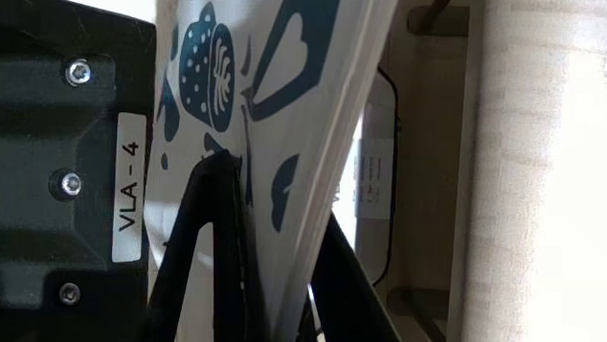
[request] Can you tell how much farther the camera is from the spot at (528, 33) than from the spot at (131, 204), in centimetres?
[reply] 14.5 cm
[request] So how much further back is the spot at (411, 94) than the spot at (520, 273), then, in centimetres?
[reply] 72.5 cm
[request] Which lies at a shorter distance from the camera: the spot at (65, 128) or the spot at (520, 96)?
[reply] the spot at (65, 128)
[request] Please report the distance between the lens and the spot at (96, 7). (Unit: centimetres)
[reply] 16.5 cm
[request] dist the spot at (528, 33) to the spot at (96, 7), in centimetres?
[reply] 22.0 cm
